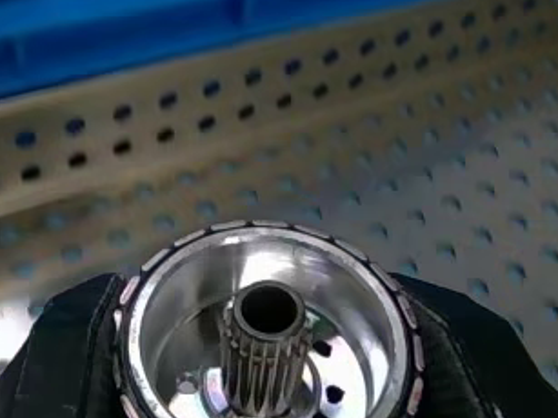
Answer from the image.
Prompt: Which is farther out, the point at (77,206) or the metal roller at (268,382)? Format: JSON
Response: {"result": "point at (77,206)"}

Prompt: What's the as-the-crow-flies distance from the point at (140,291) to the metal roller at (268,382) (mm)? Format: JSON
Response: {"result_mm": 18}

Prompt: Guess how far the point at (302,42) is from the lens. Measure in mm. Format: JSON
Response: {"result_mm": 230}

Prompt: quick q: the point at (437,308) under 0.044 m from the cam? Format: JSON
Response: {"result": false}

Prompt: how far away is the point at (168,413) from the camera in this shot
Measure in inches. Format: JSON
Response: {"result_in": 2.9}

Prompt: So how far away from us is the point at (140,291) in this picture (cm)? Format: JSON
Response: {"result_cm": 8.4}

